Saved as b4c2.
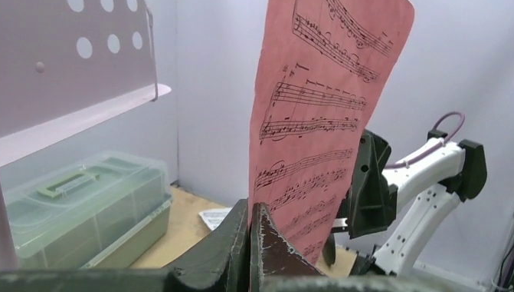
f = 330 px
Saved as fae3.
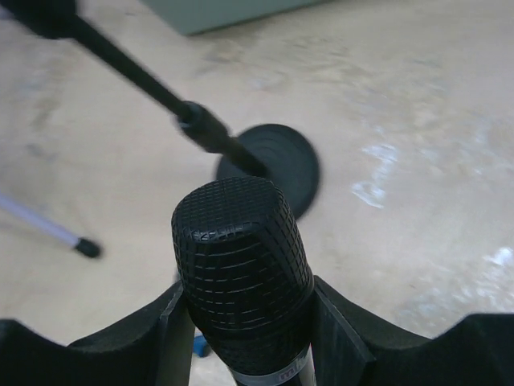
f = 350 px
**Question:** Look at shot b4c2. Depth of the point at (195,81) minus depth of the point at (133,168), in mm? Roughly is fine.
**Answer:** roughly 276mm

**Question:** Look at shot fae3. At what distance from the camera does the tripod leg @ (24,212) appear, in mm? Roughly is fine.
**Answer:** roughly 368mm

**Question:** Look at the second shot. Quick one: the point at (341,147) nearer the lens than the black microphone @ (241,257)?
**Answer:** no

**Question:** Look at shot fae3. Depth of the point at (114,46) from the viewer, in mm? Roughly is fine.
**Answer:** roughly 157mm

